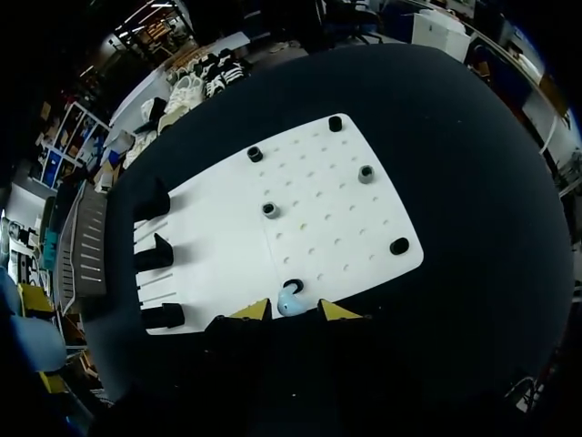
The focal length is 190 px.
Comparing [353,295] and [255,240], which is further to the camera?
[255,240]

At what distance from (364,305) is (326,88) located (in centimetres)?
24.0

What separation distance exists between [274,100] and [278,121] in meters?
0.045

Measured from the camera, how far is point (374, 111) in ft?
0.551

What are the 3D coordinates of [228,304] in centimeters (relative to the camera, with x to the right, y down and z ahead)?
(-5.5, 6.3, 14.4)

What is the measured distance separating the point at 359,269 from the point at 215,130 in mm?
234

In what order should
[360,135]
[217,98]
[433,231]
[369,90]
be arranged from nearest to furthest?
1. [433,231]
2. [360,135]
3. [369,90]
4. [217,98]

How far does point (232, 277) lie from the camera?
0.149 metres

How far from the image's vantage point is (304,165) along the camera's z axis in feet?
0.521

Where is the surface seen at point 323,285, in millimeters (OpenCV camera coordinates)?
(20, 41, 132)

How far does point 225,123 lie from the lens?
0.694 ft

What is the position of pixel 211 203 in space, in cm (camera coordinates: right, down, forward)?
(-8.0, -2.4, 17.2)

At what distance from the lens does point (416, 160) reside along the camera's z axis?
5.70 inches

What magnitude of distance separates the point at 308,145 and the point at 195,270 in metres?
0.155

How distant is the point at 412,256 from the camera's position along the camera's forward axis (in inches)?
4.82

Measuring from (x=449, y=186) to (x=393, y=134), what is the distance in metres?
0.075

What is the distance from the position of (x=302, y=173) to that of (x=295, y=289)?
0.093 metres

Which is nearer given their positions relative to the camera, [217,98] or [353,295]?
[353,295]

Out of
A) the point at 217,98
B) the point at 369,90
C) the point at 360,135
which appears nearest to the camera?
the point at 360,135

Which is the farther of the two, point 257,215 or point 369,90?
point 369,90

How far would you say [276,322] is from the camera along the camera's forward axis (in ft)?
0.456

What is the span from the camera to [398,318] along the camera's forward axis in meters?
0.119

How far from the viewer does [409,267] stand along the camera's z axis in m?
0.121
